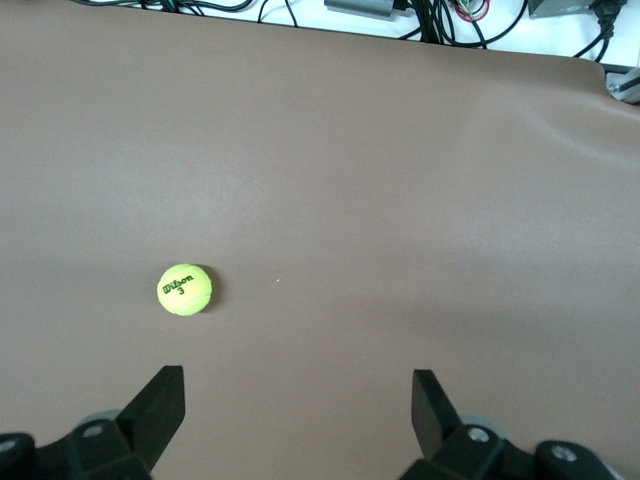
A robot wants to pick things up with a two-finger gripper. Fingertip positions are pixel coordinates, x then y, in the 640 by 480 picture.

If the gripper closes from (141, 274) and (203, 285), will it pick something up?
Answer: No

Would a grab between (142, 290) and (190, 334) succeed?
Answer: No

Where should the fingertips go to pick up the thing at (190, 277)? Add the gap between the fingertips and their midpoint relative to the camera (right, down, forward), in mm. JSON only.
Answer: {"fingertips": [[174, 258], [199, 318]], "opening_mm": 88, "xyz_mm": [-183, 60, 520]}

